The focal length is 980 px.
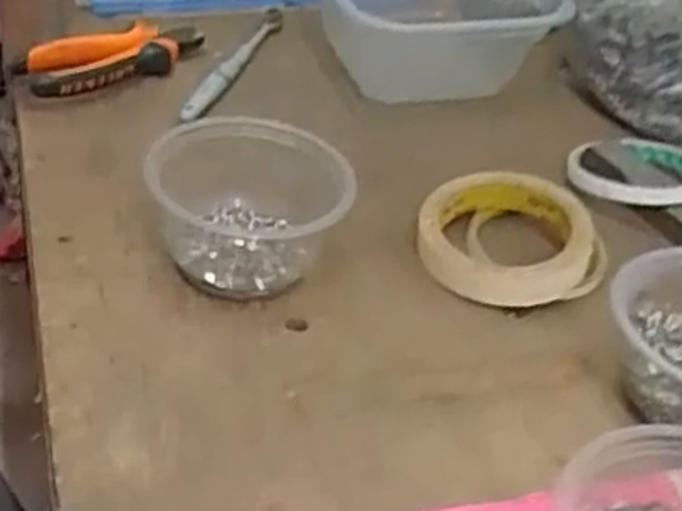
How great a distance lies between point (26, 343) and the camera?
1.41 meters

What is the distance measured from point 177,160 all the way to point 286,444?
0.636 feet

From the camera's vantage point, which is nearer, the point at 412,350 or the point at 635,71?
the point at 412,350

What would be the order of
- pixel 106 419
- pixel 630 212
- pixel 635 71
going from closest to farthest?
pixel 106 419 → pixel 630 212 → pixel 635 71

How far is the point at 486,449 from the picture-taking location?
493 millimetres

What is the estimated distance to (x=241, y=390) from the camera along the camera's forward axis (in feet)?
1.65

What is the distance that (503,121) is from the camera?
750mm

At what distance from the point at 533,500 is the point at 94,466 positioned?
20.2 centimetres

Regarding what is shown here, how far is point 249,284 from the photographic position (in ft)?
1.79

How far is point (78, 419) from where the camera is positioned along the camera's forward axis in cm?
48.0

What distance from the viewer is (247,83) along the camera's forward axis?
2.428 ft

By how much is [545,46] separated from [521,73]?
42mm

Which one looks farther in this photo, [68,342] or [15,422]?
[15,422]

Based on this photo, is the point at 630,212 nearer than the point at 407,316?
No

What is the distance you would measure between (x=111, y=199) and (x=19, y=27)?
33.1 centimetres

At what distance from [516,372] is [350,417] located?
0.10 m

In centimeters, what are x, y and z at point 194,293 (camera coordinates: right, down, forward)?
(-8.3, 2.1, 55.0)

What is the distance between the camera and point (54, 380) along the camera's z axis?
50.0cm

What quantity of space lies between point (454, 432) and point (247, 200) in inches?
7.48

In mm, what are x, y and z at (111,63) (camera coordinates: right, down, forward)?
(-166, -139, 691)

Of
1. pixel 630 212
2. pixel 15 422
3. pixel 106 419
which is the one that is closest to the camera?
pixel 106 419

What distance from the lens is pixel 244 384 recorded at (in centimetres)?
50.9

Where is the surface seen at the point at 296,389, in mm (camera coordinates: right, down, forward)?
(-24, 68, 511)
